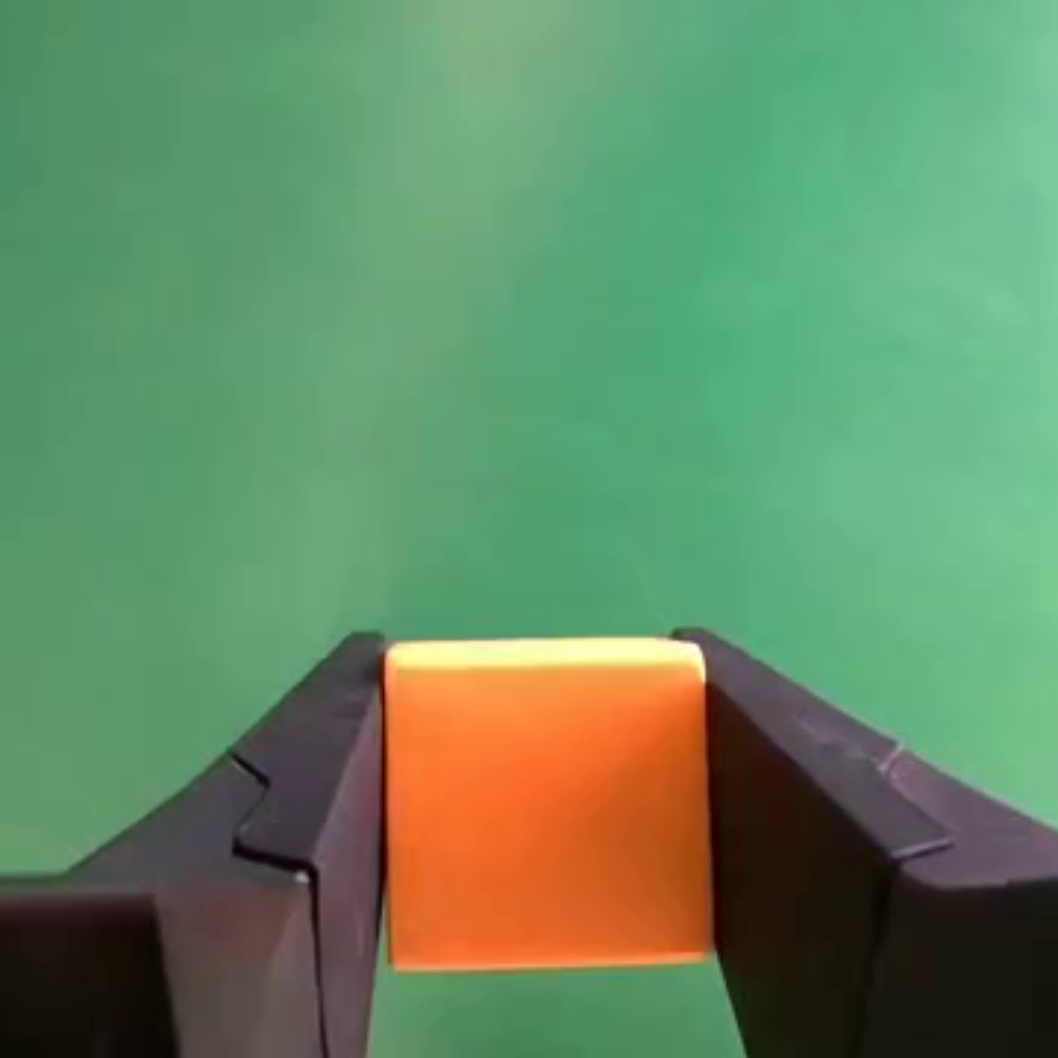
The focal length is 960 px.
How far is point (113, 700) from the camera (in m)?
0.22
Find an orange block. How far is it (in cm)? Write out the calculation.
Position in the image: (548, 762)
Endpoints: (544, 643), (550, 966)
Apparent size = √((550 - 544)² + (966 - 643)²) = 323 px
True size ≈ 2.9 cm
Distance = focal length × true size / apparent size = 960 × 2.9 / 323 = 8.6 cm
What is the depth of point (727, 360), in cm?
24.0
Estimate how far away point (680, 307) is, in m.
0.24
